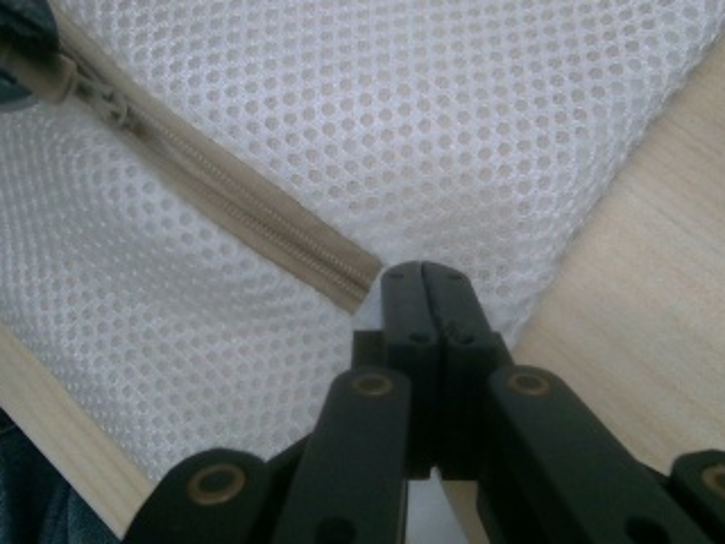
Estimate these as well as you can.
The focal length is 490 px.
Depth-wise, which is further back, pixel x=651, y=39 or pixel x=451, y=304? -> pixel x=651, y=39
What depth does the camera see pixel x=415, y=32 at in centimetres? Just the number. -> 11.6
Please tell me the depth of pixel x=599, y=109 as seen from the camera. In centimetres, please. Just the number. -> 10.6
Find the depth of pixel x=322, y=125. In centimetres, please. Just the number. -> 11.6
